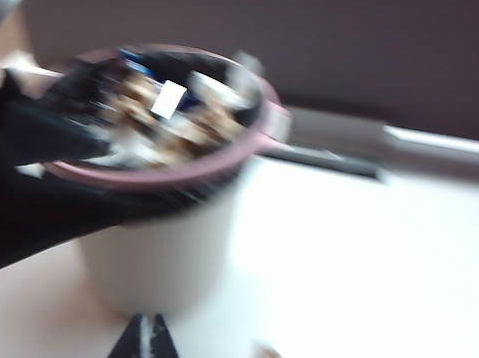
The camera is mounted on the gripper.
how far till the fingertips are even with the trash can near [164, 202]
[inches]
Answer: about 9.2in
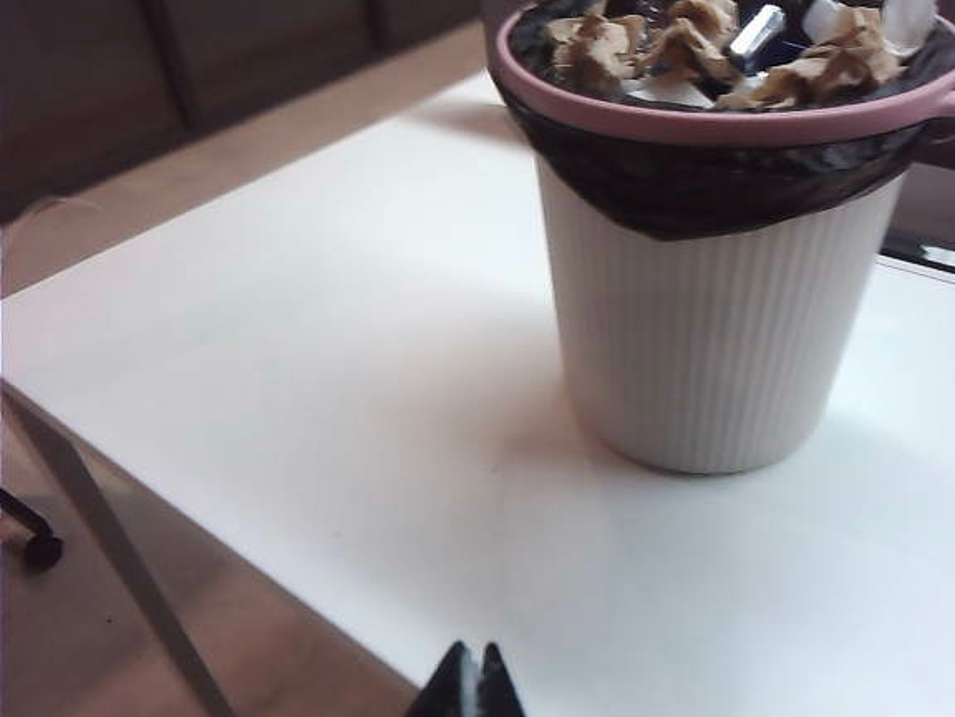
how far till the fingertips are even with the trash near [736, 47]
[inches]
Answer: about 14.5in
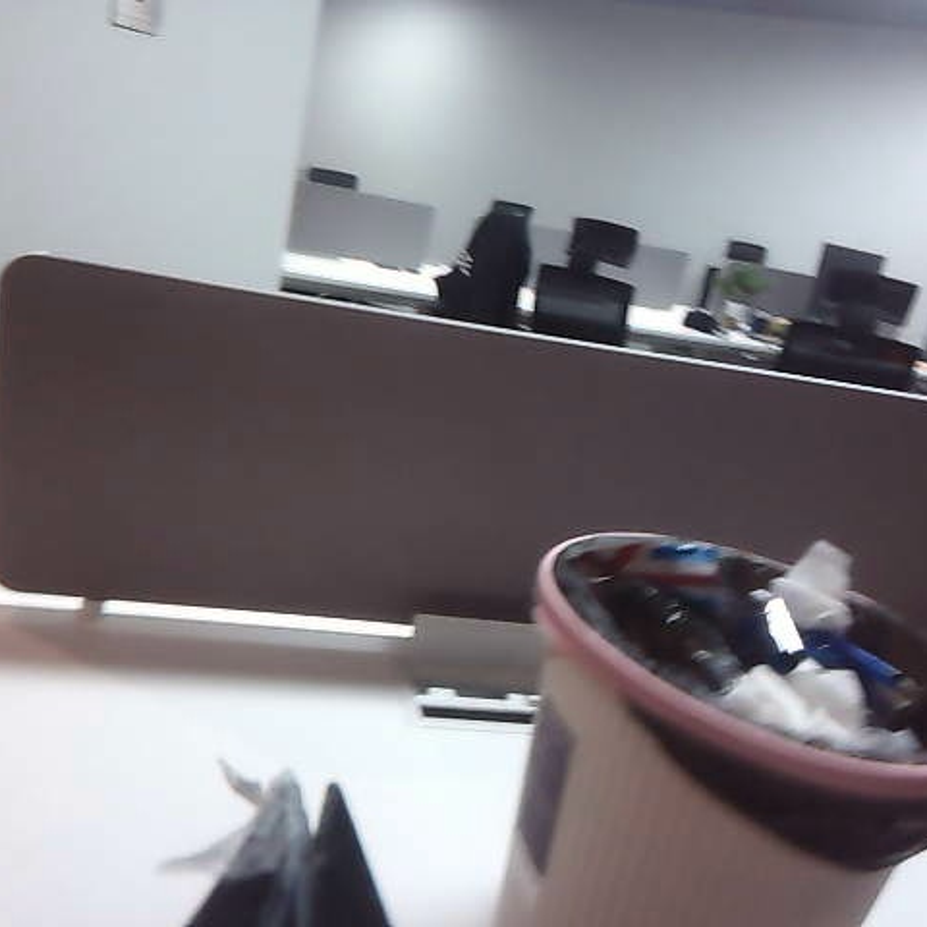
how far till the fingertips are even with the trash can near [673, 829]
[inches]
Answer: about 9.2in
